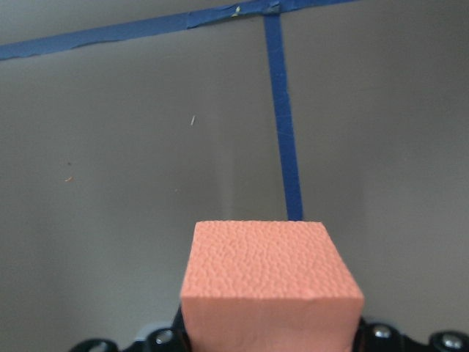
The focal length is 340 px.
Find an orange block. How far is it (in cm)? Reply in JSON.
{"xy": [269, 286], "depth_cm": 10.4}
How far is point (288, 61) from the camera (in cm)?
20.2
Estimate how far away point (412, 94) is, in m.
0.201
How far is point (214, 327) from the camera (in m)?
0.101
